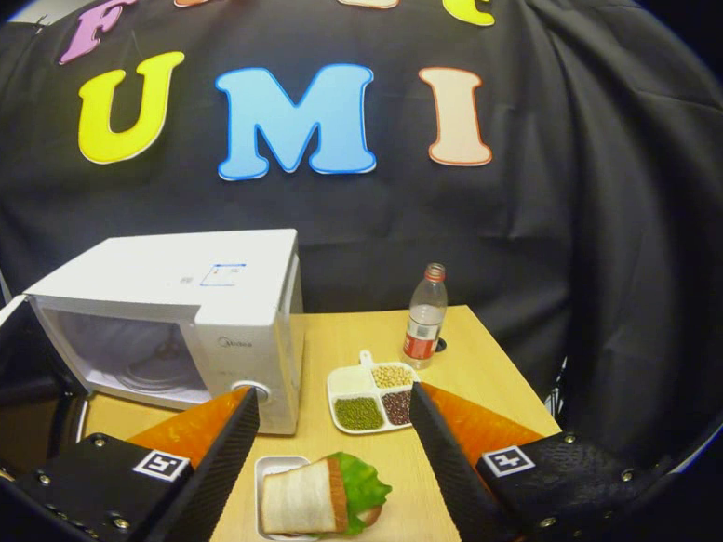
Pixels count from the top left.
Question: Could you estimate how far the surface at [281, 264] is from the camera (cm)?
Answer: 40

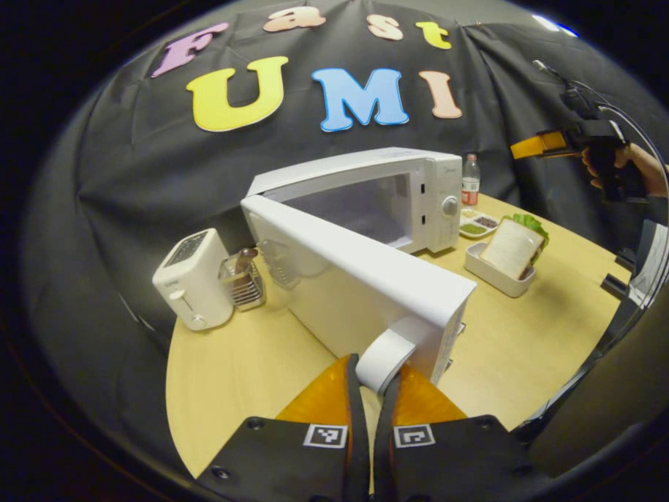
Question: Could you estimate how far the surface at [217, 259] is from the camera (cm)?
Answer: 51

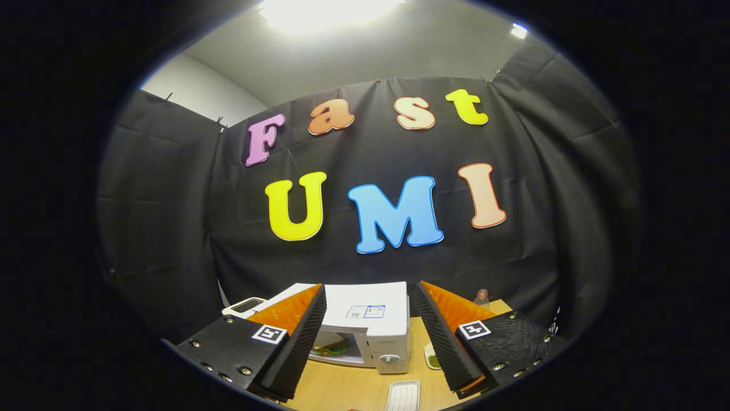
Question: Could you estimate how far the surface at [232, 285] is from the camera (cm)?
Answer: 71

